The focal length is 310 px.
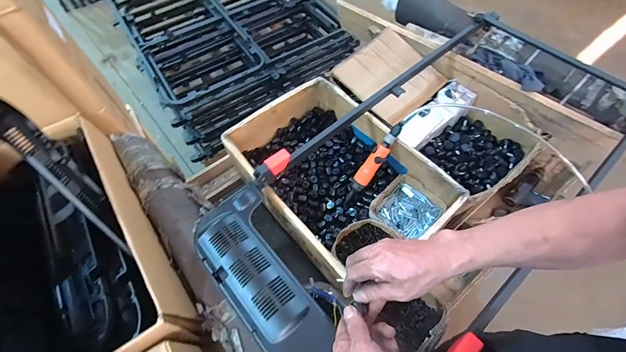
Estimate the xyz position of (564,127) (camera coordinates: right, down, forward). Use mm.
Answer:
(664, -129, 826)

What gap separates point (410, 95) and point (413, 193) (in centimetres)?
30.3

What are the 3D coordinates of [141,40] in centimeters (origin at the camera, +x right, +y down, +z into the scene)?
(-90.0, -70.9, 164.0)

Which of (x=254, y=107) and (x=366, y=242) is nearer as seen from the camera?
(x=366, y=242)

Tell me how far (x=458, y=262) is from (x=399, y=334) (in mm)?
372

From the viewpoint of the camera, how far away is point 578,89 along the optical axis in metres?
0.807

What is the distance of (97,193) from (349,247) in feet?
1.817

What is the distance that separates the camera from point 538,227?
401mm

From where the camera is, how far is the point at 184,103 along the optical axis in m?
1.378

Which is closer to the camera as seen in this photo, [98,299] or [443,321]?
[98,299]

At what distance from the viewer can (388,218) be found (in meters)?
0.817

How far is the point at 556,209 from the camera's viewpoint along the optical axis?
40.6 centimetres

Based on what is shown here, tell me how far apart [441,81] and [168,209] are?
2.720ft

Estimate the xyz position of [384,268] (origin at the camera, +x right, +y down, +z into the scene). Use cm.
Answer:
(9.6, 12.4, 42.1)

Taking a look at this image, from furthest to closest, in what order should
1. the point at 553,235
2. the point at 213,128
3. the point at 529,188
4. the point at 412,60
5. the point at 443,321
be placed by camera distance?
the point at 213,128
the point at 412,60
the point at 529,188
the point at 443,321
the point at 553,235

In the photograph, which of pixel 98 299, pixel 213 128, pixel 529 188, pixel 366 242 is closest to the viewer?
pixel 98 299

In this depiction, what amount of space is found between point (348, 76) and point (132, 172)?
63.9cm

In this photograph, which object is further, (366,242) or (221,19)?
(221,19)

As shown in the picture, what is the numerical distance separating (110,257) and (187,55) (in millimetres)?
1500

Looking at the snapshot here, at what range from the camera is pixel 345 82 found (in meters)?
0.937

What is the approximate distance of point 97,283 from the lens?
1.797 ft

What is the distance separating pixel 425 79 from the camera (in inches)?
36.86

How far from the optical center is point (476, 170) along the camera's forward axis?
34.21 inches
